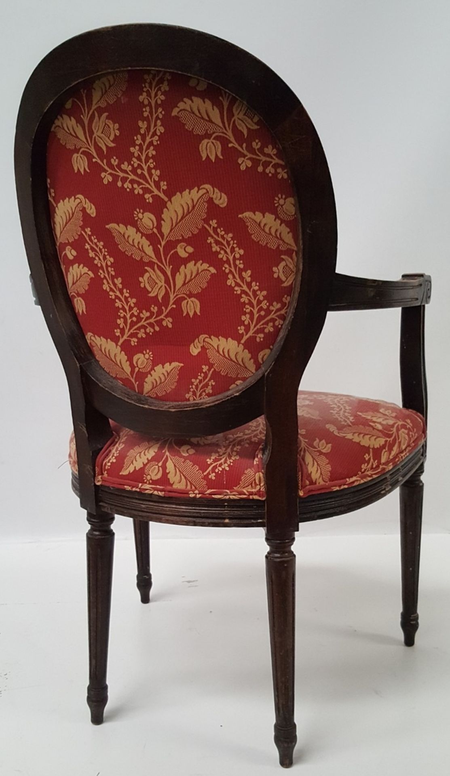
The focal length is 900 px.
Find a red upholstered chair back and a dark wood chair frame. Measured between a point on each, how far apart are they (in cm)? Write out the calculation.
Red upholstered chair back: at (172, 230), depth: about 118.7 cm
Dark wood chair frame: at (243, 399), depth: about 123.5 cm
Offset across the image: about 24.3 cm
Depth offset = 123.5 - 118.7 = 4.8 cm
Distance = sqrt(offset across the image^2 + depth offset^2) = sqrt(24.3^2 + 4.8^2) = 24.8 cm
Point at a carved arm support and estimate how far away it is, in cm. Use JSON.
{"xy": [409, 328], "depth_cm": 152.9}
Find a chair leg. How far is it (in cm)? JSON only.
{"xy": [282, 642], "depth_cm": 128.8}
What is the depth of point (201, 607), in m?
1.836
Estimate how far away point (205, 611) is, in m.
1.818
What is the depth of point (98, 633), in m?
1.408
